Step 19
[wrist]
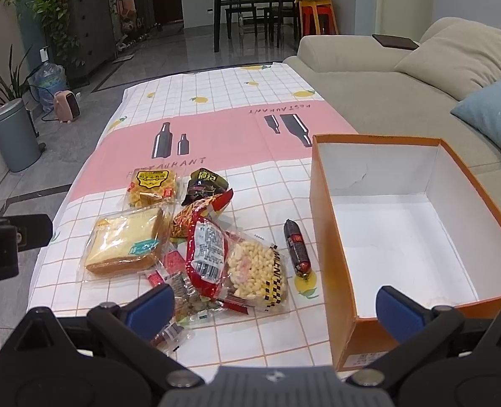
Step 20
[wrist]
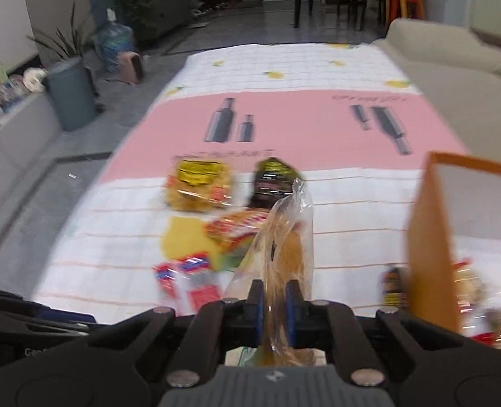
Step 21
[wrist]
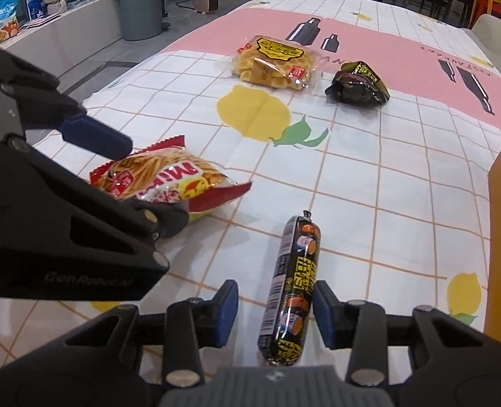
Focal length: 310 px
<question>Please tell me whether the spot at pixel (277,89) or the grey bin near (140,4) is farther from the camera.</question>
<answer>The grey bin near (140,4).</answer>
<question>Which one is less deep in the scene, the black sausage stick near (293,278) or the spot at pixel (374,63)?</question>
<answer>The black sausage stick near (293,278).</answer>
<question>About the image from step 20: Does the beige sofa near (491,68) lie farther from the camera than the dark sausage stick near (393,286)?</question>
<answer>Yep.</answer>
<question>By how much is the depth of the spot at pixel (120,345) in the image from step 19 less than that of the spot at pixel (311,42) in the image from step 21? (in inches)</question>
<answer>15 inches.</answer>
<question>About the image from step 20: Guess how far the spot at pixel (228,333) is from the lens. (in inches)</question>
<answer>About 3 inches.</answer>
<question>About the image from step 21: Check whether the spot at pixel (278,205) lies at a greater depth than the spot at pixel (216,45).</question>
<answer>Nope.</answer>
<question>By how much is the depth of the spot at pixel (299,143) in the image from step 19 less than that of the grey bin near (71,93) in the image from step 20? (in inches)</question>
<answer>33 inches.</answer>
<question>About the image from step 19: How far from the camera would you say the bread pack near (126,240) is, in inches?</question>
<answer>About 16 inches.</answer>
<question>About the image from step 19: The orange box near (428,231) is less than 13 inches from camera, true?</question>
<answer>Nope.</answer>
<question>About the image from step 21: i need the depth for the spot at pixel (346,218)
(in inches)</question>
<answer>About 8 inches.</answer>
